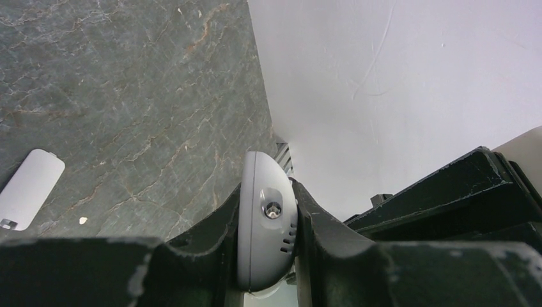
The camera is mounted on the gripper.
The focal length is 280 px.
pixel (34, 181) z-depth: 8 in
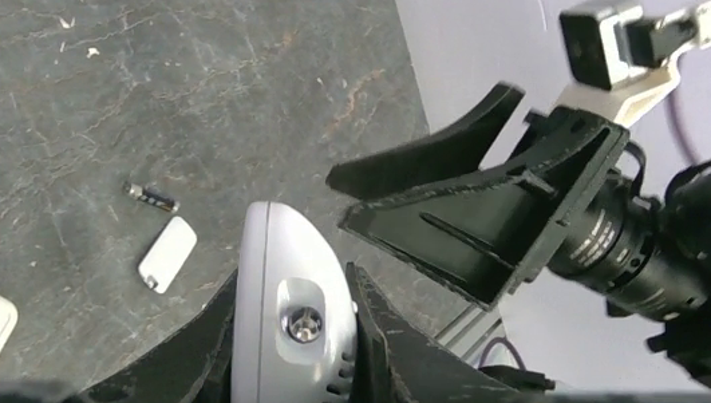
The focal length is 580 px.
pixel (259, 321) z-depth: 4 in
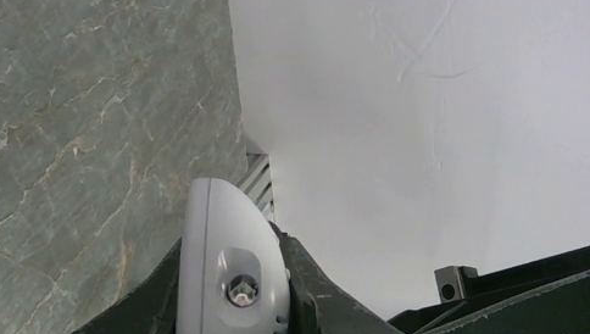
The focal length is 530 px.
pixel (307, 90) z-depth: 27 in
